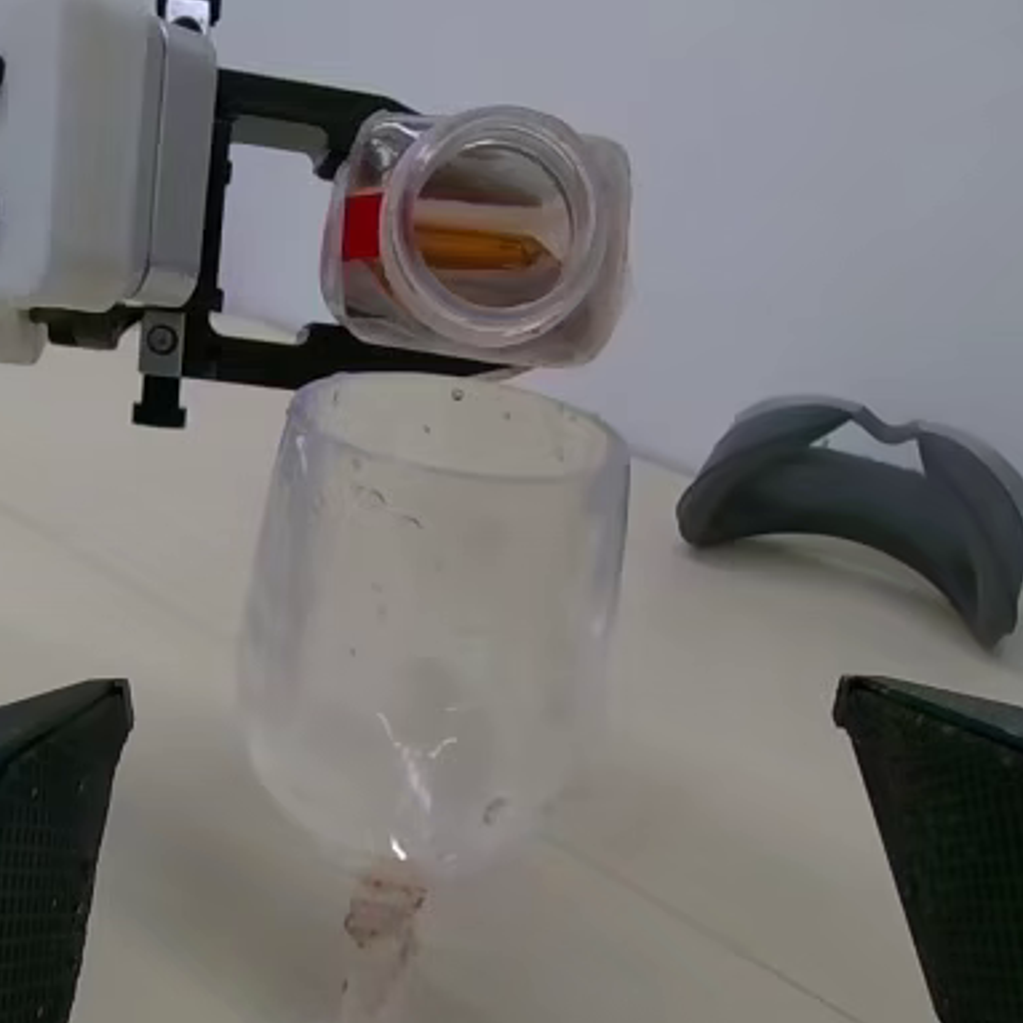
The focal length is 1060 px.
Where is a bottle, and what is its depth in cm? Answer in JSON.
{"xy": [479, 225], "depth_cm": 18.8}
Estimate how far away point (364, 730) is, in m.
0.19
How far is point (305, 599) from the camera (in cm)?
18.4
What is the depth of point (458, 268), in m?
0.19
